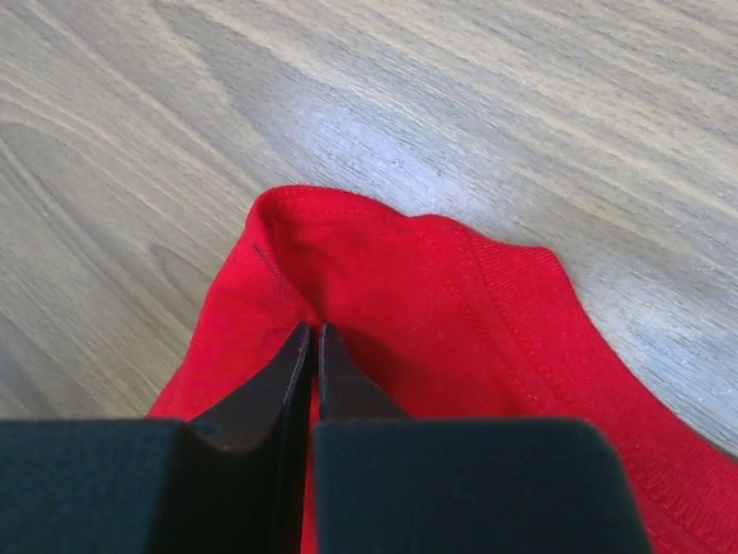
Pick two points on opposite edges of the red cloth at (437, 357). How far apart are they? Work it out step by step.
True size: about 14.0 cm
Edges: (210, 290), (696, 434)
Apparent size = sqrt((696 - 210)^2 + (434 - 290)^2) = 507 px
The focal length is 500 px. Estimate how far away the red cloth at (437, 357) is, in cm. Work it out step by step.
Depth = focal length * true size / apparent size = 500 * 14.0 / 507 = 13.8 cm
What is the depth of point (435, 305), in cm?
14.1
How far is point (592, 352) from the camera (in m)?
0.127
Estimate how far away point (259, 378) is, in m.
0.100
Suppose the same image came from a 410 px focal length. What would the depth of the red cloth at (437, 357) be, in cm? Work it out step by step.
Depth = focal length * true size / apparent size = 410 * 14.0 / 507 = 11.3 cm
